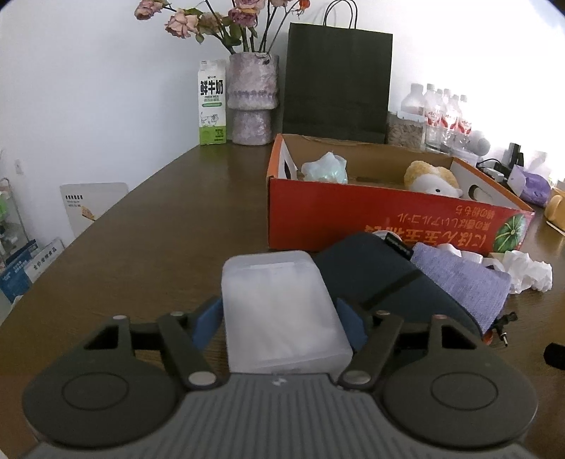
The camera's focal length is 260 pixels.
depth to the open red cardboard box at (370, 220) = 229 mm
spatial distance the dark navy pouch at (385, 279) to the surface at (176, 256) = 190 mm
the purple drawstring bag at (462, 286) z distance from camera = 170 mm
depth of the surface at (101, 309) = 178 mm
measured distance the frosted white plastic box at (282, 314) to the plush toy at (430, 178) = 322 mm
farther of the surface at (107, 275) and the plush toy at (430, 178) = the plush toy at (430, 178)
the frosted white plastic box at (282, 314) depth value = 127 mm
